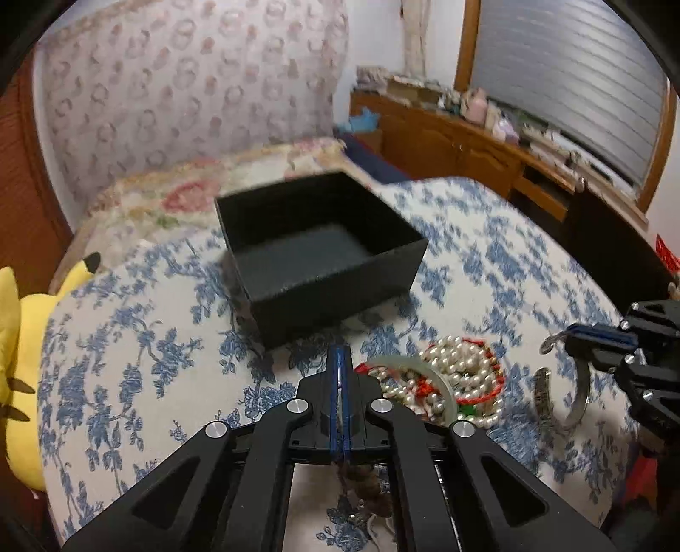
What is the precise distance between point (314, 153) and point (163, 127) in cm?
119.6

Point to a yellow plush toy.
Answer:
(21, 340)

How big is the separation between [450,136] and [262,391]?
158.6 centimetres

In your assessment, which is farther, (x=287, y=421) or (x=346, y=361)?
(x=346, y=361)

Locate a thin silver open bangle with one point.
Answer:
[580,382]

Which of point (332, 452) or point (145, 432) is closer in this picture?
point (332, 452)

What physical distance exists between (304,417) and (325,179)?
0.722 ft

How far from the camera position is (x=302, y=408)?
0.079 m

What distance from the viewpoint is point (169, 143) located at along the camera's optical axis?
134.7cm

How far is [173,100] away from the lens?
1.147 m

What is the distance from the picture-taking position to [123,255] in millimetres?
582

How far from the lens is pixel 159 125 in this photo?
3.958 feet

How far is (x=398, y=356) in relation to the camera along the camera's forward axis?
16.4 centimetres

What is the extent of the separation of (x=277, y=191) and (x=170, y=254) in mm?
132

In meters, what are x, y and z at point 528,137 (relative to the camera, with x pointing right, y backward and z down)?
(1.168, -1.096, -0.938)

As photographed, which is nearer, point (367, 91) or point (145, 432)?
point (145, 432)

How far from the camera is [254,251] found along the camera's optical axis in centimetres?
23.8

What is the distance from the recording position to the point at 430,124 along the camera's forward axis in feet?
4.257

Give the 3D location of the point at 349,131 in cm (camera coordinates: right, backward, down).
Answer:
(6.6, -160.3, -110.7)
